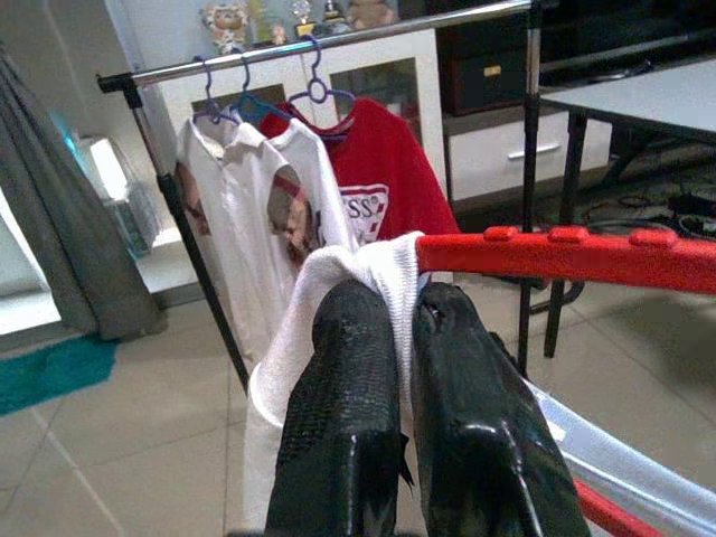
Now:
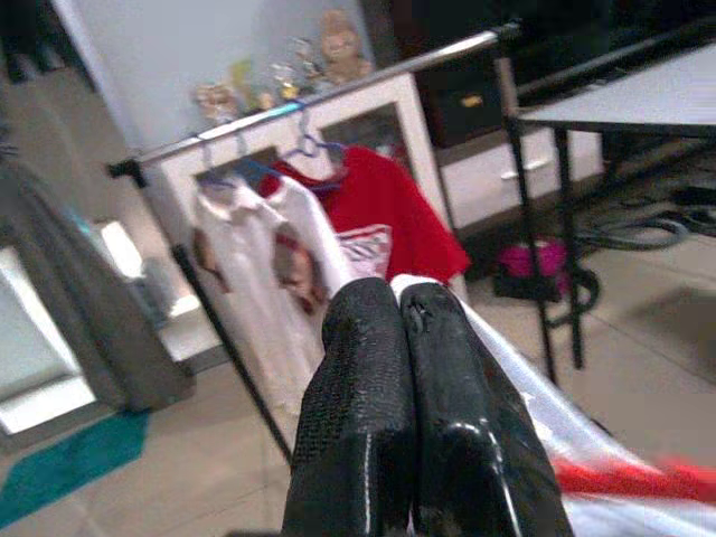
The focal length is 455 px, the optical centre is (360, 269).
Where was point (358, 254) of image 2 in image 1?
[355, 211]
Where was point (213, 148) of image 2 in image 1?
[216, 76]
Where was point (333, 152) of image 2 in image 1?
[341, 101]
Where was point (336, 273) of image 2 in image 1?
[327, 228]
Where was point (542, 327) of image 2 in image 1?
[520, 311]
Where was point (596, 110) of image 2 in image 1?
[618, 101]
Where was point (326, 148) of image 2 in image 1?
[334, 95]
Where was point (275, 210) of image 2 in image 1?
[277, 151]
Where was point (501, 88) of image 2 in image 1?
[528, 63]
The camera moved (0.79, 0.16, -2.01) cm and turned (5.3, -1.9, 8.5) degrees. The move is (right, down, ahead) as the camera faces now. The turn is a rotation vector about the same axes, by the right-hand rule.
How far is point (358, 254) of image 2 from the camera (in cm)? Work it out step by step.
In image 1: (355, 211)
Lens distortion: small
Corrected for the turn = (355, 211) rotated by (-5.3, 1.9, -8.5) degrees = (365, 253)
Shift in x = 365 - 358 = 7 px, too small to triangulate
Estimated depth ≈ 83.2 cm
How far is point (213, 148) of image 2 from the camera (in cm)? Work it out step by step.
In image 1: (216, 76)
Lens distortion: small
Corrected for the turn = (216, 76) rotated by (-5.3, 1.9, -8.5) degrees = (214, 146)
Shift in y = 146 - 148 = -2 px, too small to triangulate
Estimated depth ≈ 113.4 cm
